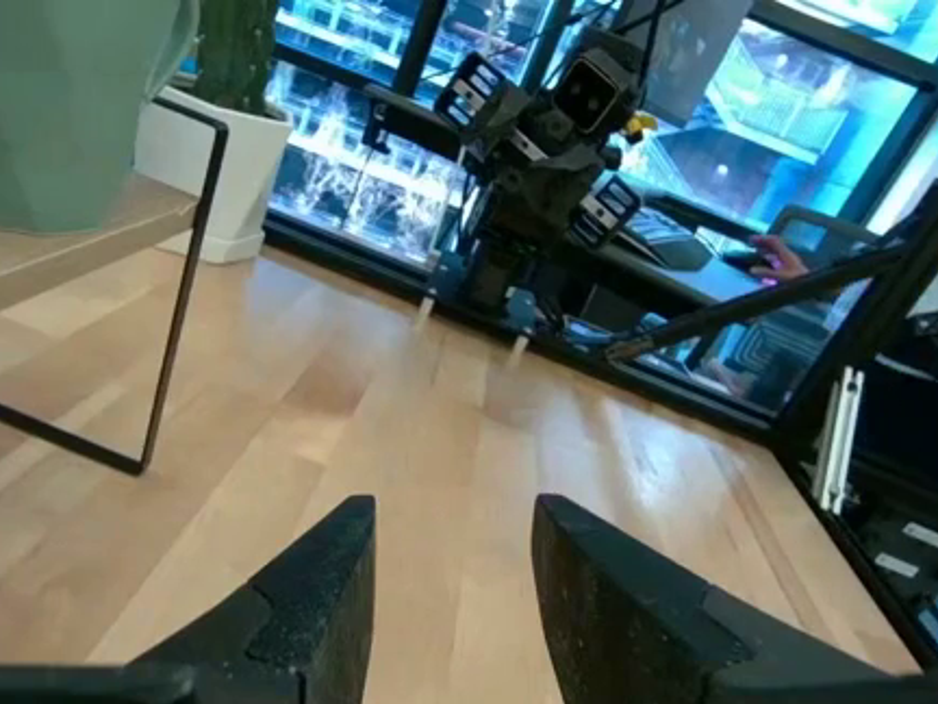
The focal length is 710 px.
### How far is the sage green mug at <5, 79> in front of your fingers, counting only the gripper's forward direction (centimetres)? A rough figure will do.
11 centimetres

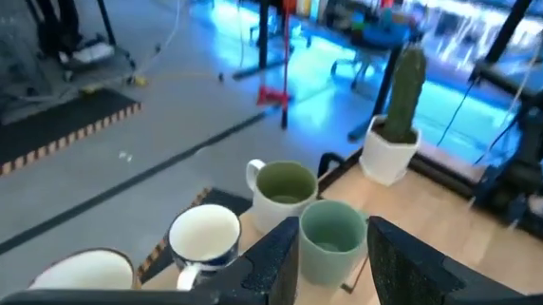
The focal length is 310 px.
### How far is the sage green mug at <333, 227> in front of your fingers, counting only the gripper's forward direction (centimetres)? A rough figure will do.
31 centimetres

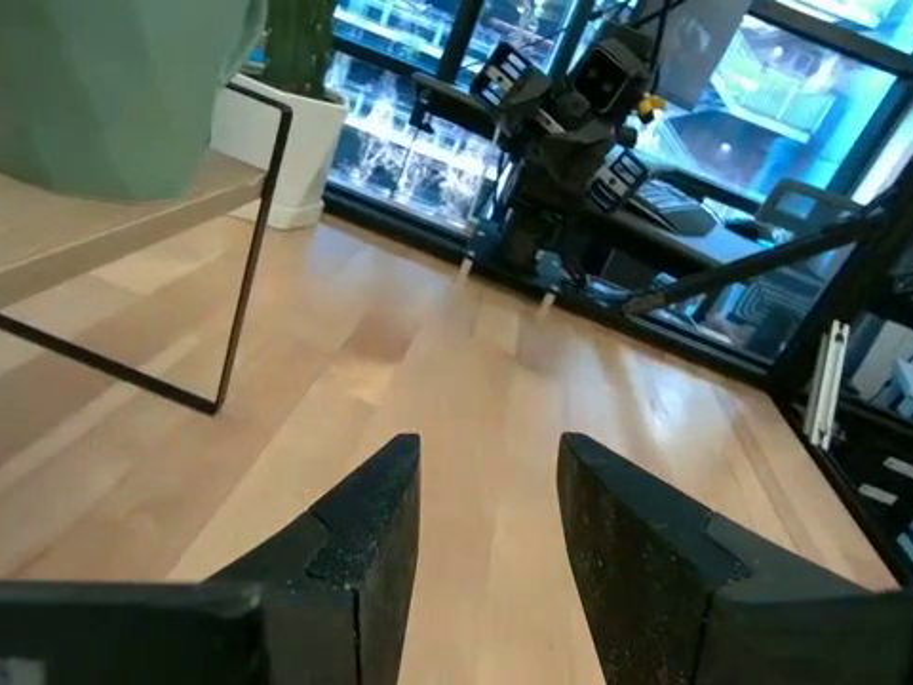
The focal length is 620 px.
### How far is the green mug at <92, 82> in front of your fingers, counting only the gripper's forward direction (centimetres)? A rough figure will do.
11 centimetres

